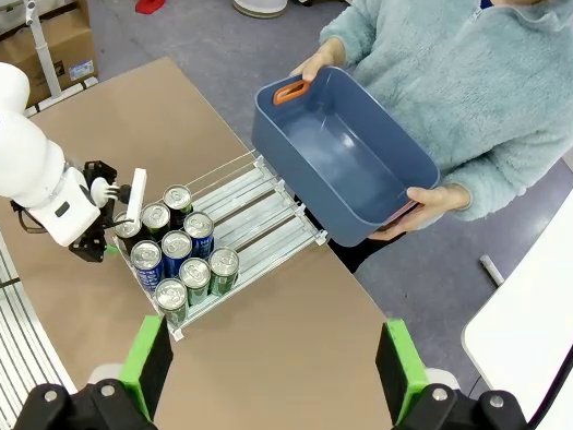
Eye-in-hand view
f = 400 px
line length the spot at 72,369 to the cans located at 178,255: 316 millimeters
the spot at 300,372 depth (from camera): 715 millimeters
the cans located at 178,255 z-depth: 625 millimeters
